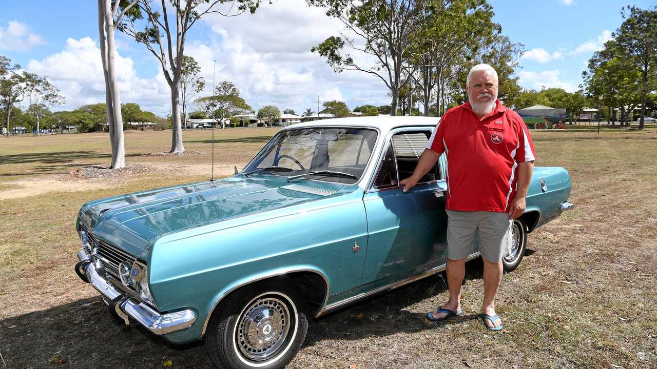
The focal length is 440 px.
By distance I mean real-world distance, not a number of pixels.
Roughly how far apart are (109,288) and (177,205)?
2.29 ft

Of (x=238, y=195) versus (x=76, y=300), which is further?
(x=76, y=300)

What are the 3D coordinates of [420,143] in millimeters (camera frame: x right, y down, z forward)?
(905, -401, 4293)

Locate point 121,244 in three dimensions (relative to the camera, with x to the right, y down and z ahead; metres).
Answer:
(-1.29, 0.38, 2.72)

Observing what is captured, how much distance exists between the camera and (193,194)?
354 cm

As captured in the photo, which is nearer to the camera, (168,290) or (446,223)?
(168,290)

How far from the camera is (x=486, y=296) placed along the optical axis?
3.59m

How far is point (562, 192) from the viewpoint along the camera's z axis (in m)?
4.81

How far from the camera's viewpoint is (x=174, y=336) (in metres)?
2.45

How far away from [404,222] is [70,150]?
27.7 metres

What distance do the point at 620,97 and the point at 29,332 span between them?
46.4 meters

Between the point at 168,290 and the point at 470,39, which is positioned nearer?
the point at 168,290

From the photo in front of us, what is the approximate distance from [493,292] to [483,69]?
1.77 meters

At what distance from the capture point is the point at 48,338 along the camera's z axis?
137 inches

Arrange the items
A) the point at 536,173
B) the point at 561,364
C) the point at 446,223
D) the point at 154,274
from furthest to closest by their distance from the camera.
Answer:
the point at 536,173 → the point at 446,223 → the point at 561,364 → the point at 154,274

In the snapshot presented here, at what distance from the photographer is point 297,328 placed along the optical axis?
9.75 feet

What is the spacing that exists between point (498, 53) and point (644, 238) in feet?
147

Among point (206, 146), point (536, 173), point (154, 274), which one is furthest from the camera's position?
point (206, 146)

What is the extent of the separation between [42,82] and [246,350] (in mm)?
78150

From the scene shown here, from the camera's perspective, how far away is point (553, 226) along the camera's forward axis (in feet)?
21.6

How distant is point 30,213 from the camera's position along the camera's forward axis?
8.12 meters

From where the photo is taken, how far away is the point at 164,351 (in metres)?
3.26

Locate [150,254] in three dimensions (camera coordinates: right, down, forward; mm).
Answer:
(-960, 377, 2352)
